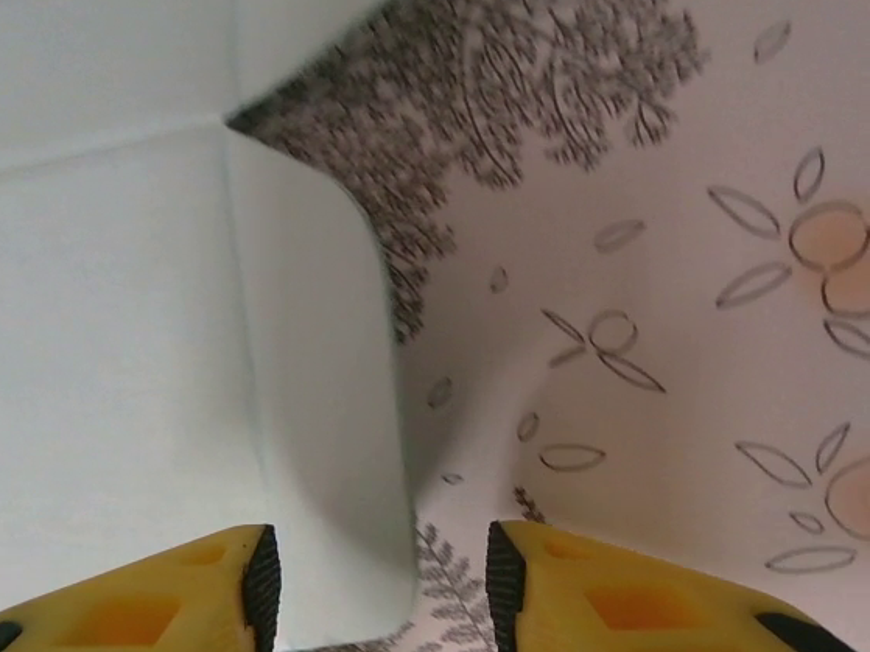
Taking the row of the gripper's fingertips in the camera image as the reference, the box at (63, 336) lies above it.
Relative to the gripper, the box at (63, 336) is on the left.
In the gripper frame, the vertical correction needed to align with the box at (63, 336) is 12 millimeters up.
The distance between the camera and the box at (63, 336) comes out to 131 millimeters.
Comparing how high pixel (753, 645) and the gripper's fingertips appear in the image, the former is lower.
